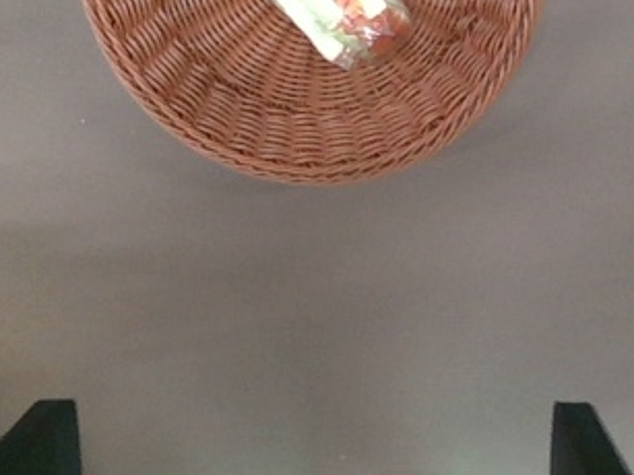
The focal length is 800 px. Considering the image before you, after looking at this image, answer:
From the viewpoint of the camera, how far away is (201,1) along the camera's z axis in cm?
54.5

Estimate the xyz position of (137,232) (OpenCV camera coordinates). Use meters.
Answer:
(-0.137, -0.005, 0.631)

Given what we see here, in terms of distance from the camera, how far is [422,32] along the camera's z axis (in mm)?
542

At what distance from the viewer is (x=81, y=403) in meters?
0.70

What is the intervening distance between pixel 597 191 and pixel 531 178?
52 millimetres

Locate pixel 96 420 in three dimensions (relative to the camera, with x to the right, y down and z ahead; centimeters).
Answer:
(-18.4, 15.2, 70.8)

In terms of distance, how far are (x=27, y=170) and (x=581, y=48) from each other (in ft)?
1.37

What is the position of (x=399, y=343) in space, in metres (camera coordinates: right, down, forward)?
(0.068, 0.085, 0.660)

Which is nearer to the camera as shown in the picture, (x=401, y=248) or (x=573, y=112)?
(x=573, y=112)

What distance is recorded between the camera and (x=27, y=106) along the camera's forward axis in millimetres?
592

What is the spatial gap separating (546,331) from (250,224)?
9.96 inches

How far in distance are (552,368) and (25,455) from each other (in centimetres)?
58.4

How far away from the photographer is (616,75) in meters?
0.56

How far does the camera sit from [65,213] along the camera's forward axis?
0.63 metres

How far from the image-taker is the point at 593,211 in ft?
1.97

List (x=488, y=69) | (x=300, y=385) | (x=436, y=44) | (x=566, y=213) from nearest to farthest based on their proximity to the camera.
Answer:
(x=488, y=69)
(x=436, y=44)
(x=566, y=213)
(x=300, y=385)

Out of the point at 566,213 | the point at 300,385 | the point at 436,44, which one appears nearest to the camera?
the point at 436,44

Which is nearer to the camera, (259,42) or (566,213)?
(259,42)

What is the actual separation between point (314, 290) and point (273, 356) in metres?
0.07

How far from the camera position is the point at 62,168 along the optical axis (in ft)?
2.01

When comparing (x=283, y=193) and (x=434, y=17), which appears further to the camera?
(x=283, y=193)

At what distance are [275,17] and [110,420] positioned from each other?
1.225 ft

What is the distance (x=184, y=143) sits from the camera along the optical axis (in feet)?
1.96
